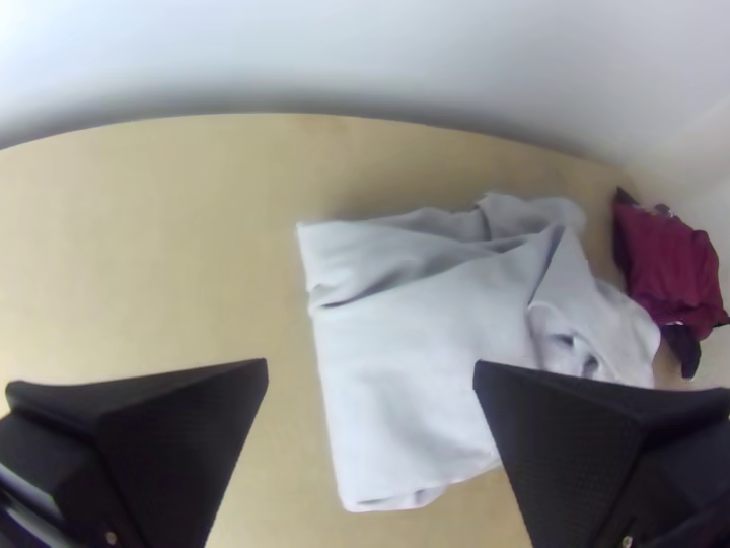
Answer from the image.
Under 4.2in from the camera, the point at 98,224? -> no
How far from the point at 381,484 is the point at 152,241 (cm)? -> Around 21.7cm, point to point.
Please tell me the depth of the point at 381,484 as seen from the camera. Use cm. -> The depth is 18.5cm.
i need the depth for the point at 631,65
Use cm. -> Around 34.9cm.
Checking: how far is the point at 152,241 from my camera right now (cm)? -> The camera is 20.7cm from the point at 152,241.
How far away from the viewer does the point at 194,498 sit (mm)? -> I'd estimate 60mm.
